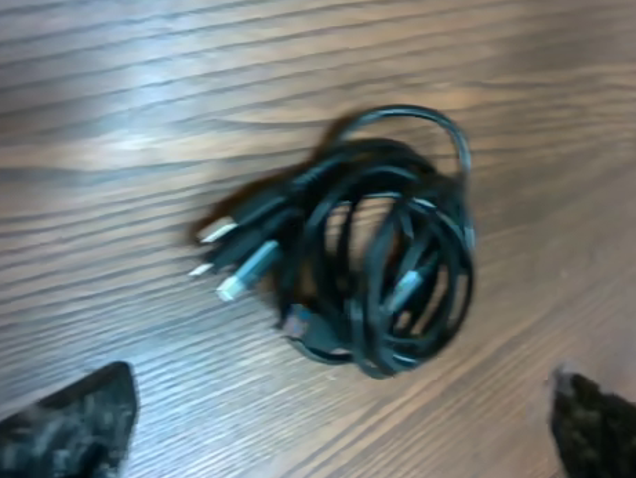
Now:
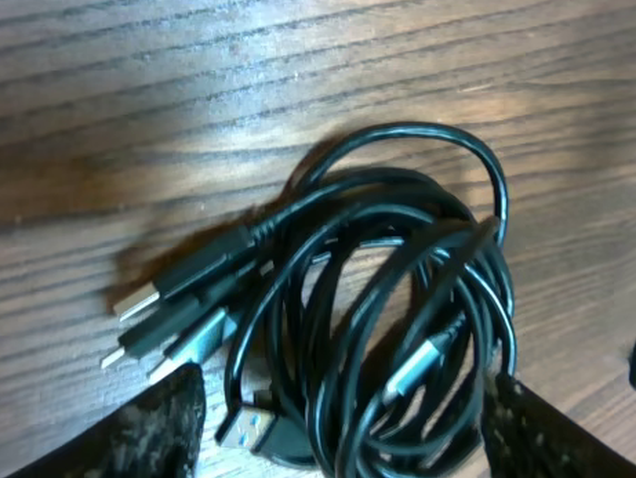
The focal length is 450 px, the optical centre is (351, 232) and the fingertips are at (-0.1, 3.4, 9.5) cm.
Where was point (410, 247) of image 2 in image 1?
[402, 198]
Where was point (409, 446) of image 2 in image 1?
[407, 339]
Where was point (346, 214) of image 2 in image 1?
[362, 171]
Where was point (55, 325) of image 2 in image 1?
[147, 250]
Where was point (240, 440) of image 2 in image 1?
[294, 330]
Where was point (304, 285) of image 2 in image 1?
[330, 225]
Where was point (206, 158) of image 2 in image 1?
[257, 127]
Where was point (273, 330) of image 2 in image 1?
[311, 254]
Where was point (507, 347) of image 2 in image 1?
[470, 275]
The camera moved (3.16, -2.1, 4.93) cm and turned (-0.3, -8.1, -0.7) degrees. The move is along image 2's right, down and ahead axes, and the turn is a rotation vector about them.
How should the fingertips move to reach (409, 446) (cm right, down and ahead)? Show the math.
Match in image 1: (407, 339)
Lens distortion: small
Corrected for the turn = (407, 339) rotated by (0.3, 8.1, 0.7) degrees = (472, 341)
Shift in y = 341 - 446 = -105 px
Pixels from centre = 341 - 232 = 109 px
Depth = (focal length · move down - pixels from centre · move ahead) / shift = (450 · (-2.1) - 109 · 4.93) / (-105) = (-945 - 537.37) / (-105) = -1482.37 / (-105) = 14.1 cm
Right of the camera = (x - centre x) · depth / focal length = (409 - 351) · 14.1 / 450 = 1.8 cm
Down from the camera = (y - centre y) · depth / focal length = (446 - 232) · 14.1 / 450 = 6.7 cm
From the fingertips = (right, down, depth) - fingertips = (1.8, 6.7, 14.1) - (-0.1, 3.4, 9.5) = (1.9, 3.3, 4.6) cm
If I closed now, would that point be between the fingertips? no
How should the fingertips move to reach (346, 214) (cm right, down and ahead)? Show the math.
Match in image 1: (362, 171)
Lens distortion: small
Corrected for the turn = (362, 171) rotated by (0.3, 8.1, 0.7) degrees = (427, 168)
Shift in x = 427 - 346 = 81 px
Pixels from centre = 427 - 351 = 76 px
Depth = (focal length · move right - pixels from centre · move ahead) / shift = (450 · 3.16 - 76 · 4.93) / 81 = (1422 - 374.68) / 81 = 1047.32 / 81 = 12.9 cm
Right of the camera = (x - centre x) · depth / focal length = (346 - 351) · 12.9 / 450 = -0.1 cm
Down from the camera = (y - centre y) · depth / focal length = (214 - 232) · 12.9 / 450 = -0.5 cm
From the fingertips = (right, down, depth) - fingertips = (-0.1, -0.5, 12.9) - (-0.1, 3.4, 9.5) = (0.0, -3.9, 3.4) cm
If I closed now, would that point be between the fingertips? no
